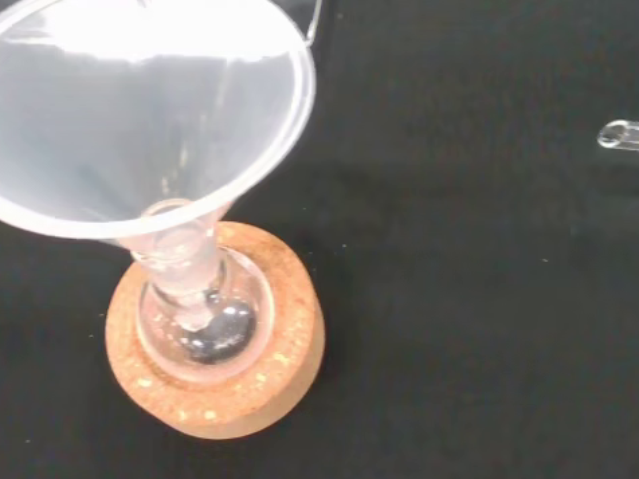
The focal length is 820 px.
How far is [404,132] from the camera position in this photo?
1.180ft

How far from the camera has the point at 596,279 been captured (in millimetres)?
323

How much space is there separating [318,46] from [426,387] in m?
0.168

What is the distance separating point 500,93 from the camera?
36.2 centimetres

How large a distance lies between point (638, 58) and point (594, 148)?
0.163ft

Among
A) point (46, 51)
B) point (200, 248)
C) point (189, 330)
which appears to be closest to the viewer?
point (46, 51)

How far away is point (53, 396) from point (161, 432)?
0.048m

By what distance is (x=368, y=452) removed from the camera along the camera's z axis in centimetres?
30.7

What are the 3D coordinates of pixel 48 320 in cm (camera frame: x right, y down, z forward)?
(-11.2, 3.3, 34.3)

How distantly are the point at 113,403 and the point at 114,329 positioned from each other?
0.114 ft

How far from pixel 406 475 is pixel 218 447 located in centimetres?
7.1

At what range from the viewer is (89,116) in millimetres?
226

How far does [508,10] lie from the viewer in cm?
37.9

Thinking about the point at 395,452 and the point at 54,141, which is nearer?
the point at 54,141

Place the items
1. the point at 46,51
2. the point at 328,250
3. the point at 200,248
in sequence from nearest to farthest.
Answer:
the point at 46,51, the point at 200,248, the point at 328,250

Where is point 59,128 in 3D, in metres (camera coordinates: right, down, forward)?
(-0.070, -0.030, 0.221)

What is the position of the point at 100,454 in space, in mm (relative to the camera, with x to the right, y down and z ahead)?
(-84, 82, 318)

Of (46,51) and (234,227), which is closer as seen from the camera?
(46,51)

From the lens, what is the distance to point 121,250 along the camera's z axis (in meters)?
0.351

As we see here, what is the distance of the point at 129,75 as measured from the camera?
8.89 inches

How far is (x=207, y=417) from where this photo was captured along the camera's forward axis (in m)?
0.293

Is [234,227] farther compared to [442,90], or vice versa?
[442,90]

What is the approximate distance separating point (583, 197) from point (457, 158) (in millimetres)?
54
